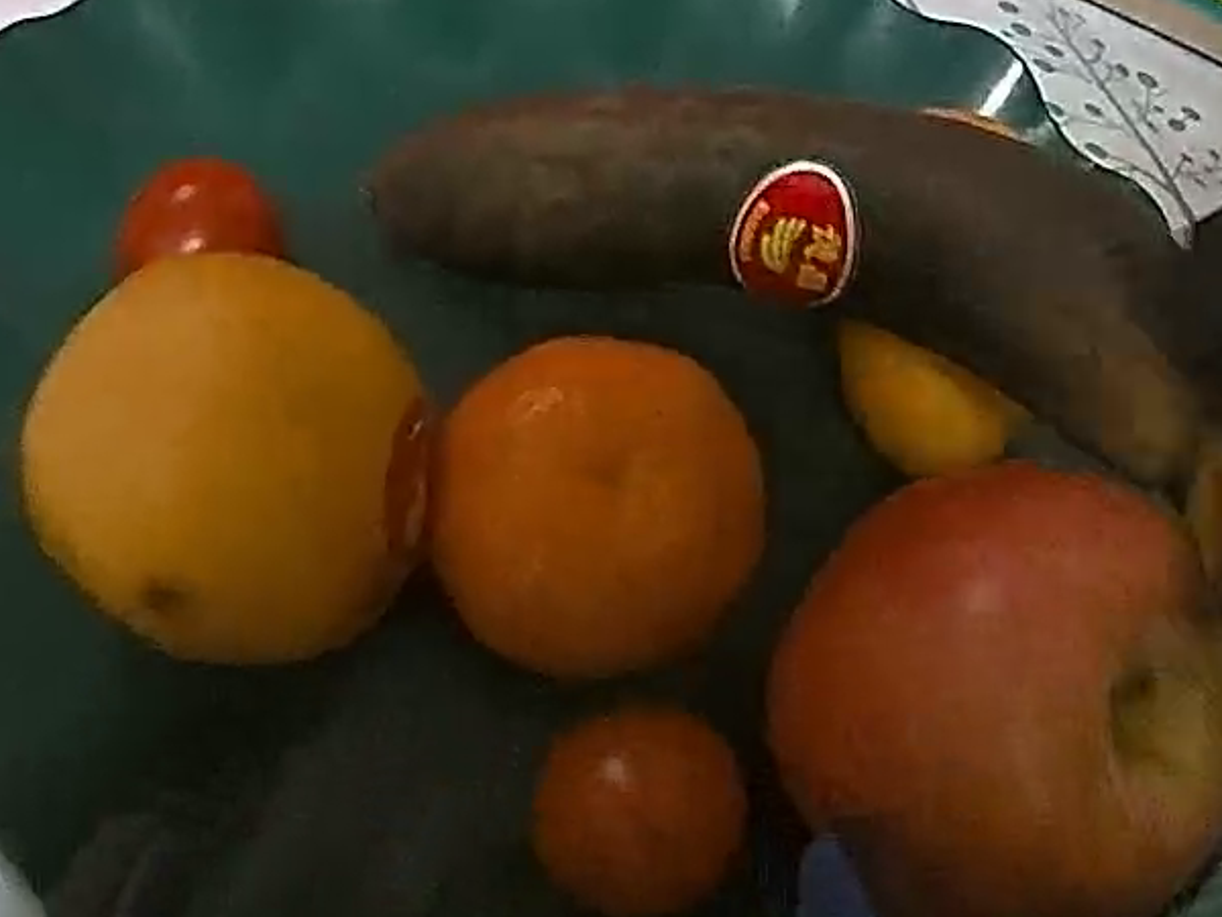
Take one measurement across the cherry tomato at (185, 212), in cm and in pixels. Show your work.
Physical size ≈ 2.3 cm
Edge pixels: (122, 219), (270, 203)
Size in pixels = √((270 - 122)² + (219 - 203)²) = 149 px
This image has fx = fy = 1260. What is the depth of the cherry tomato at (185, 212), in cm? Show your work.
Distance = focal length · physical size / size in pixels = 1260 · 2.3 / 149 = 19.4 cm
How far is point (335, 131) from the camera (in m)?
0.22
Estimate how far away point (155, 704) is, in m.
0.16
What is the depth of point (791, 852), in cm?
17.4
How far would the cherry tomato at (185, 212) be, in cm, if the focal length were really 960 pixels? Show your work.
Distance = focal length · physical size / size in pixels = 960 · 2.3 / 149 = 14.8 cm
